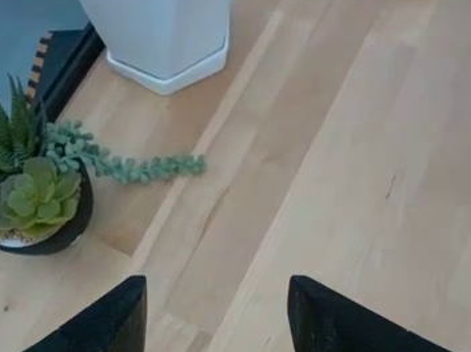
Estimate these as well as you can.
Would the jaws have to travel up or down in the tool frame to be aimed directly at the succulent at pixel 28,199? Go down.
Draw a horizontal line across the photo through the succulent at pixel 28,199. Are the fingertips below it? Yes.
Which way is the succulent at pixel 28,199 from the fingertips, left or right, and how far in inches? Roughly 4.6 inches to the left.
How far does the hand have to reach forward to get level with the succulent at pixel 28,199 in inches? Roughly 7.9 inches.
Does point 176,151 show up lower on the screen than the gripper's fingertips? No.
